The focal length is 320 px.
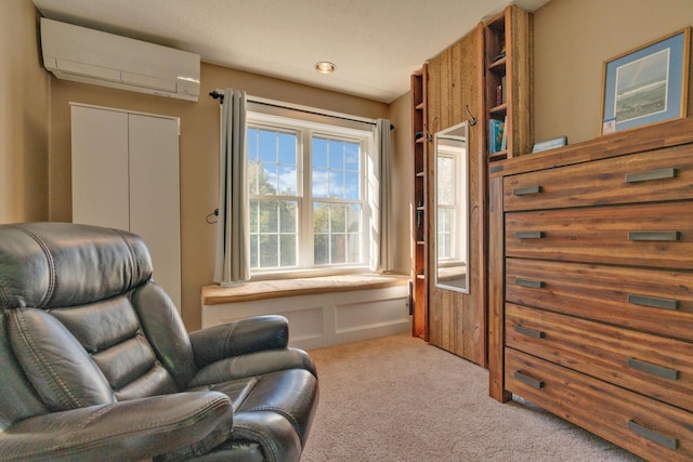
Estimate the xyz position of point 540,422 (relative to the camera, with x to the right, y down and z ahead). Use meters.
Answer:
(1.03, 1.02, 1.68)

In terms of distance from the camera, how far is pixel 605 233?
141cm

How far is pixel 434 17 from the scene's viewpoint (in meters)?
2.28

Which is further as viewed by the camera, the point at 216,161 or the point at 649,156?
the point at 216,161

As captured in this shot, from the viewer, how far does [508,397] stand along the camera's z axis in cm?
190

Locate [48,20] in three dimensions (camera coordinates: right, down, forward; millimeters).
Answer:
(-2037, -1442, 2162)

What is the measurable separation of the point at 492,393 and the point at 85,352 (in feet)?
6.73

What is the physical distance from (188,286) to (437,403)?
7.28 ft

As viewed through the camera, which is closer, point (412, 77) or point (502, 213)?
point (502, 213)

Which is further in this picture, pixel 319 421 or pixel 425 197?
pixel 425 197

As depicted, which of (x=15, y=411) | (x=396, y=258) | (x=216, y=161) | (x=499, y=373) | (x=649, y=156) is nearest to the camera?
(x=15, y=411)

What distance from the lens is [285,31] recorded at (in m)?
2.42

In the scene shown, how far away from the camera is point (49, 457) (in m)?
0.68

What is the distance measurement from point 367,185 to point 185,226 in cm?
199

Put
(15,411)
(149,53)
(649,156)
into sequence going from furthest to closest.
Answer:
1. (149,53)
2. (649,156)
3. (15,411)

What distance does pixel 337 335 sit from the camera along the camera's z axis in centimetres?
292

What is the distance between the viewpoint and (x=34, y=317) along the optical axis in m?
0.90

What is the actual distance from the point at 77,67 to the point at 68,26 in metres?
0.26

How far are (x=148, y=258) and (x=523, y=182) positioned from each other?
77.6 inches

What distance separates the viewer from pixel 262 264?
3.21 meters

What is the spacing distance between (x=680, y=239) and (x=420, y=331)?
86.0 inches

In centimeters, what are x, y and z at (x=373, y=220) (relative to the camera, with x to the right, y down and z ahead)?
(30, -12, 362)

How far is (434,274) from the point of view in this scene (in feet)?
9.35
